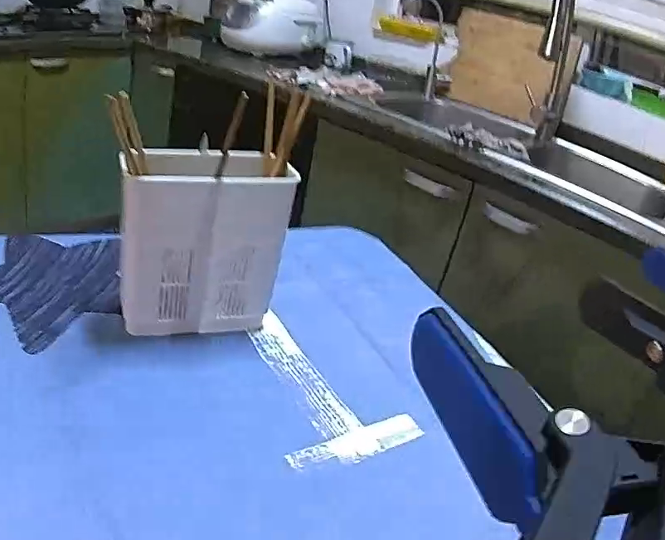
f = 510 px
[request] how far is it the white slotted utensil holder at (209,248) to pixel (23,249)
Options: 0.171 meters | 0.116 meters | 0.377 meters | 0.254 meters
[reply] 0.254 meters
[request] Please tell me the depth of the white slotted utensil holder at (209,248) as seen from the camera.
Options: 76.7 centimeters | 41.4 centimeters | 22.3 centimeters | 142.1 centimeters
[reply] 41.4 centimeters
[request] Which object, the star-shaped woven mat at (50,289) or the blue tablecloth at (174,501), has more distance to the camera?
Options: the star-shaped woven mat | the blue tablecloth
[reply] the star-shaped woven mat
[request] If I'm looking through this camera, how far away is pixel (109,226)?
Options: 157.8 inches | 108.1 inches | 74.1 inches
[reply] 74.1 inches
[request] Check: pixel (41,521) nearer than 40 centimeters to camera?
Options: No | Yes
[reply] Yes
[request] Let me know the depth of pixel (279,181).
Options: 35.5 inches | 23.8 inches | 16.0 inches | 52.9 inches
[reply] 16.0 inches
